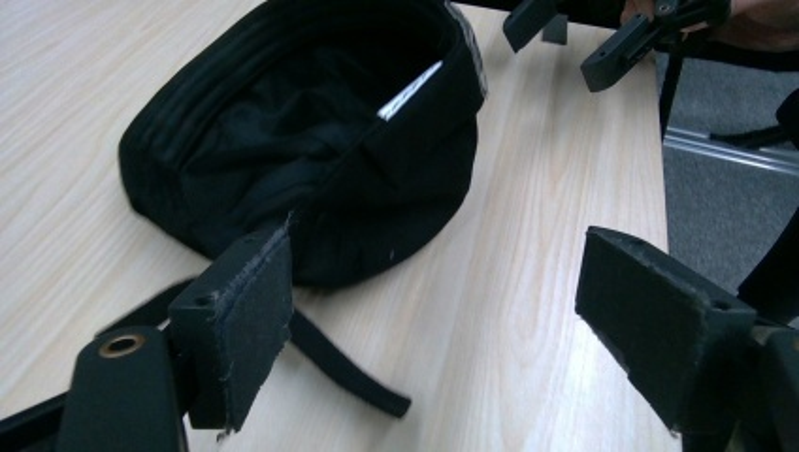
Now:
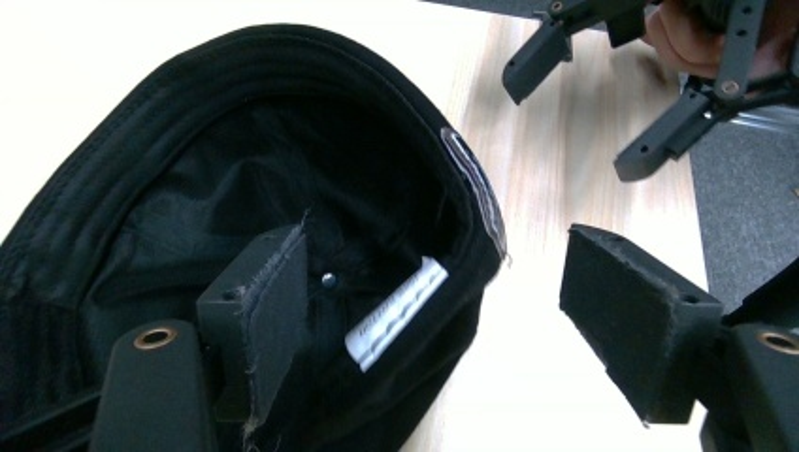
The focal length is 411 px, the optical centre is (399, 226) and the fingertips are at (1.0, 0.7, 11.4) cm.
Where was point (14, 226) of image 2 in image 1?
[147, 103]
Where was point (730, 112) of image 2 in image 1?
[665, 28]
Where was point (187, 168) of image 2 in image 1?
[263, 88]
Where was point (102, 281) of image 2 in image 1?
[195, 158]
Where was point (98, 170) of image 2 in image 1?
[207, 74]
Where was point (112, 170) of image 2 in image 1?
[216, 75]
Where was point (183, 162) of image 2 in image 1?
[261, 83]
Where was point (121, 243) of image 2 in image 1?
[211, 135]
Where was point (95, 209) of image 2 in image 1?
[199, 103]
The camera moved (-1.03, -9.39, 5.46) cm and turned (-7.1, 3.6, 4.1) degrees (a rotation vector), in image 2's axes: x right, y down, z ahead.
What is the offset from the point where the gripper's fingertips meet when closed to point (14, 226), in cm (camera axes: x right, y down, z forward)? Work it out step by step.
In image 1: (147, 103)
Lens distortion: small
With the camera's turn undone = (147, 103) rotated by (7.1, -3.6, -4.1) degrees = (86, 60)
Disparity in y = 60 - 226 = -166 px
Pixels from centre = 60 - 226 = -166 px
Depth = (focal length * move down - pixels from centre * move ahead) / disparity = (411 * (-9.39) - (-166) * 5.46) / (-166) = (-3859.29 - (-906.36)) / (-166) = -2952.93 / (-166) = 17.8 cm
Right of the camera ≈ -16.9 cm
Down from the camera ≈ 0.0 cm
From the fingertips = (right, down, depth) - fingertips = (-16.9, 0.0, 17.8) - (1.0, 0.7, 11.4) = (-17.9, -0.7, 6.4) cm
Is that point where the fingertips would close? no
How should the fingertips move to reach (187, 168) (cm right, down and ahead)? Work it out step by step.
In image 1: (263, 88)
Lens distortion: small
With the camera's turn undone = (263, 88) rotated by (7.1, -3.6, -4.1) degrees = (214, 36)
Disparity in y = 36 - 168 = -132 px
Pixels from centre = 36 - 226 = -190 px
Depth = (focal length * move down - pixels from centre * move ahead) / disparity = (411 * (-9.39) - (-190) * 5.46) / (-132) = (-3859.29 - (-1037.4)) / (-132) = -2821.89 / (-132) = 21.4 cm
Right of the camera ≈ -11.2 cm
Down from the camera ≈ -3.0 cm
From the fingertips = (right, down, depth) - fingertips = (-11.2, -3.0, 21.4) - (1.0, 0.7, 11.4) = (-12.2, -3.7, 10.0) cm
Is that point where the fingertips would close? no
